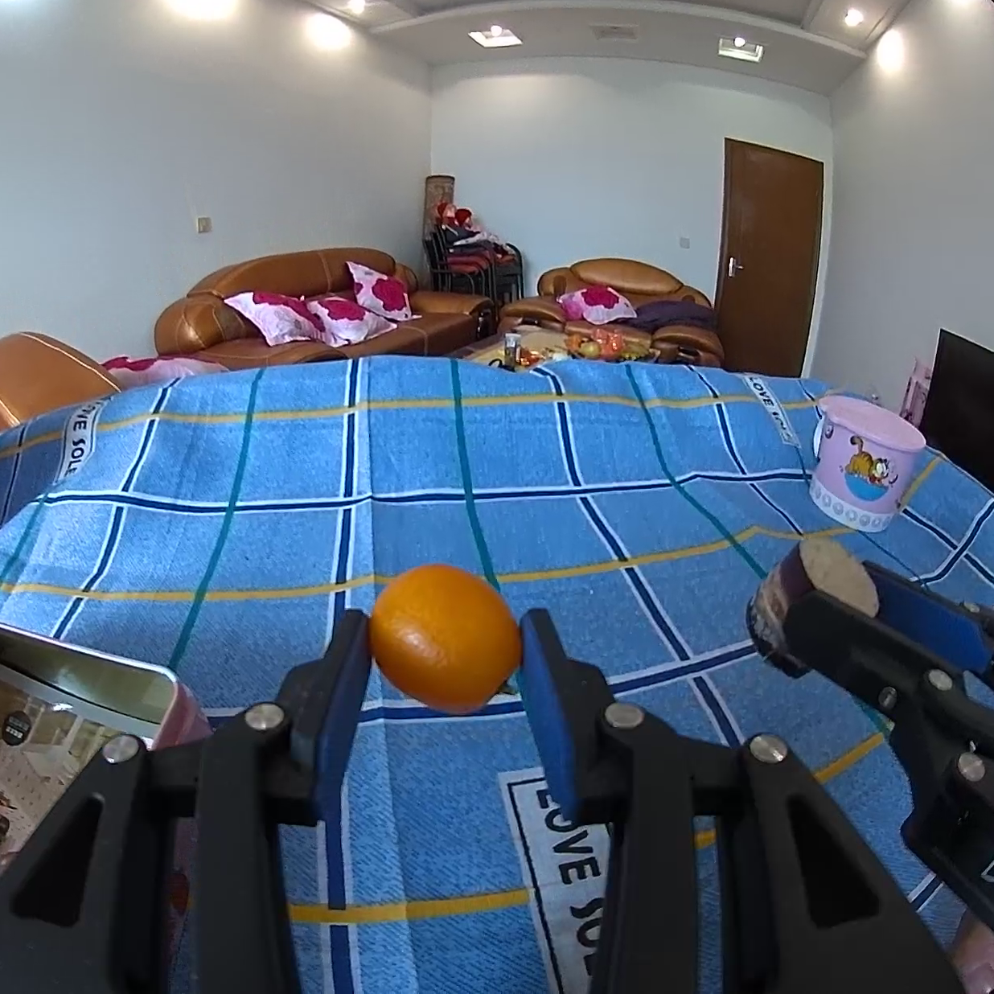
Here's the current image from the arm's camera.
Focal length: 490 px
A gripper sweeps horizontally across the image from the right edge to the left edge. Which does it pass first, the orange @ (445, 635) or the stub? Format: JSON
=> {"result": "the stub"}
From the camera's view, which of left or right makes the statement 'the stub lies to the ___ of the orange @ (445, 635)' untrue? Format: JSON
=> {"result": "left"}
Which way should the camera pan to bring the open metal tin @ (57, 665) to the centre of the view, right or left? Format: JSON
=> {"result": "left"}
